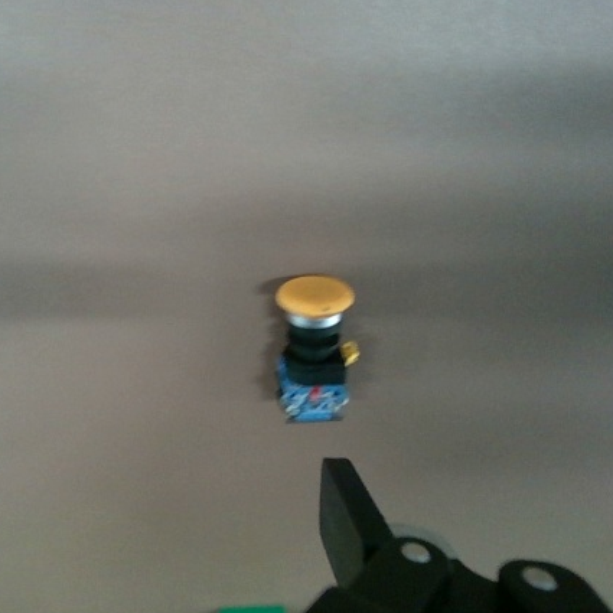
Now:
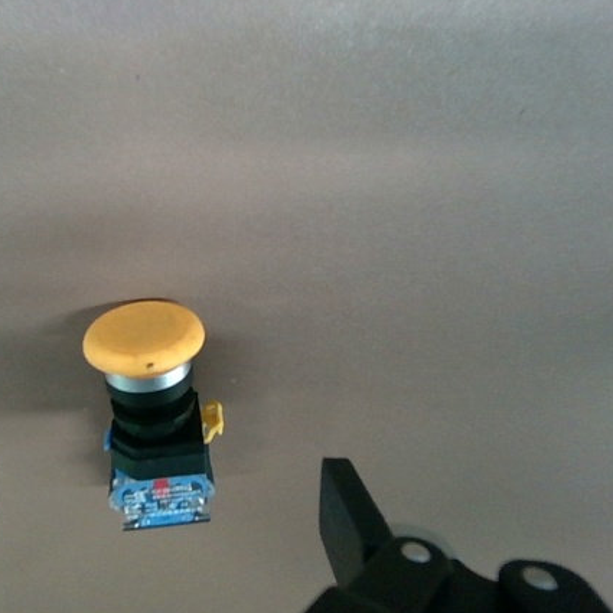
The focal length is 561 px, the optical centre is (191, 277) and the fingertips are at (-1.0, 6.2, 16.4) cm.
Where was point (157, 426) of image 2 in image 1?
[317, 351]
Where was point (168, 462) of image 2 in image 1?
[322, 375]
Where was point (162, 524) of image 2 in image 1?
[311, 420]
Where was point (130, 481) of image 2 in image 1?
[296, 387]
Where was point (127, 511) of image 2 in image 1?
[290, 409]
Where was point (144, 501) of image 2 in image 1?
[303, 402]
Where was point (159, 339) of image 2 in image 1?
[324, 298]
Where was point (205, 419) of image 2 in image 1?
[344, 352]
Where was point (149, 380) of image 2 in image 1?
[315, 321]
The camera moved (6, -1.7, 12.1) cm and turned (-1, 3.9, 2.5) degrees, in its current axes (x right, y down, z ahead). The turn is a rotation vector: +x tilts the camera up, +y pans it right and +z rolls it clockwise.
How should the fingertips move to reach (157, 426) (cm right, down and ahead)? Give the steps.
Match in image 1: (317, 351)
Lens distortion: small
Without the rotation = (317, 351) rotated by (1, -3.9, -2.5) degrees = (280, 336)
Disparity in x = 280 - 157 = 123 px
Pixels from centre = 280 - 191 = 89 px
Depth = (focal length * move right - pixels from centre * move ahead) / disparity = (561 * 6 - 89 * 12.1) / 123 = (3366 - 1076.9) / 123 = 2289.1 / 123 = 18.6 cm
Right of the camera = (x - centre x) * depth / focal length = (157 - 191) * 18.6 / 561 = -1.1 cm
Down from the camera = (y - centre y) * depth / focal length = (426 - 277) * 18.6 / 561 = 4.9 cm
Offset = (right, down, depth) - fingertips = (-1.1, 4.9, 18.6) - (-1.0, 6.2, 16.4) = (-0.1, -1.3, 2.2) cm
Would the fingertips close on that exact spot? no
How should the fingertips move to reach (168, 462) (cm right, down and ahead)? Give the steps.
Match in image 1: (322, 375)
Lens distortion: small
Without the rotation = (322, 375) rotated by (1, -3.9, -2.5) degrees = (286, 359)
Disparity in x = 286 - 168 = 118 px
Pixels from centre = 286 - 191 = 95 px
Depth = (focal length * move right - pixels from centre * move ahead) / disparity = (561 * 6 - 95 * 12.1) / 118 = (3366 - 1149.5) / 118 = 2216.5 / 118 = 18.8 cm
Right of the camera = (x - centre x) * depth / focal length = (168 - 191) * 18.8 / 561 = -0.8 cm
Down from the camera = (y - centre y) * depth / focal length = (462 - 277) * 18.8 / 561 = 6.2 cm
Offset = (right, down, depth) - fingertips = (-0.8, 6.2, 18.8) - (-1.0, 6.2, 16.4) = (0.2, 0.0, 2.4) cm
Would the fingertips close on that exact spot? no
